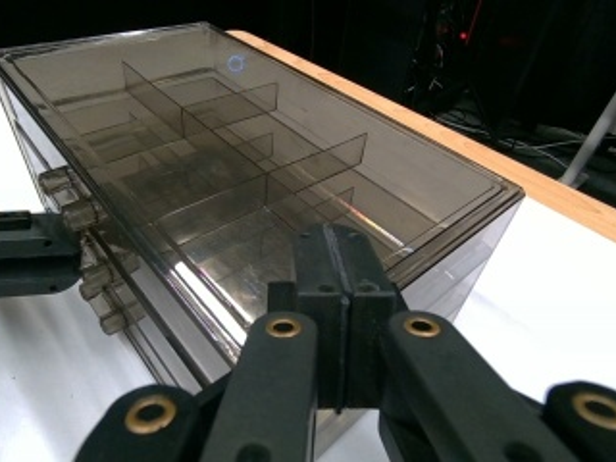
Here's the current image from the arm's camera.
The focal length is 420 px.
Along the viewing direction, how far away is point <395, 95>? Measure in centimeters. 163.1cm.
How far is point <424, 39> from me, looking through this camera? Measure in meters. 1.729m.
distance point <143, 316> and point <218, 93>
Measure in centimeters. 17.4cm.
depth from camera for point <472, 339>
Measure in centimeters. 23.7cm.
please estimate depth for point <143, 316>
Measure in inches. 6.4in.
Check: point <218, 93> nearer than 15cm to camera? No.
